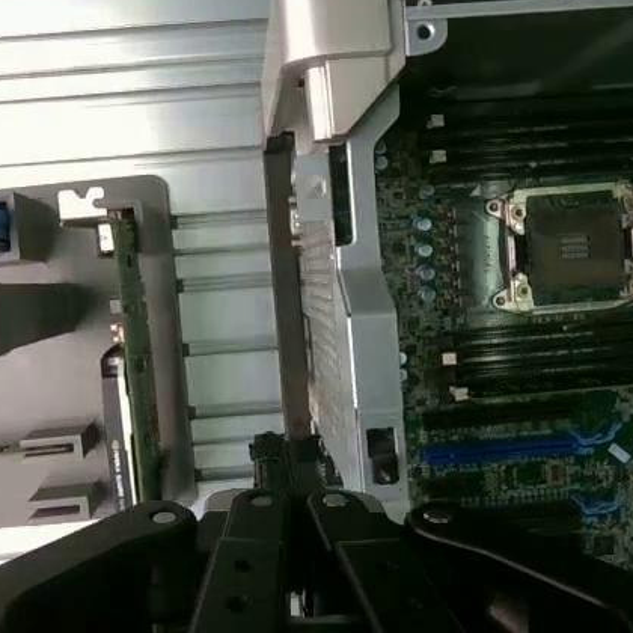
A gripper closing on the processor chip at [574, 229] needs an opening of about 6 centimeters.
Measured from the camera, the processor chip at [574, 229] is 35 centimeters away.
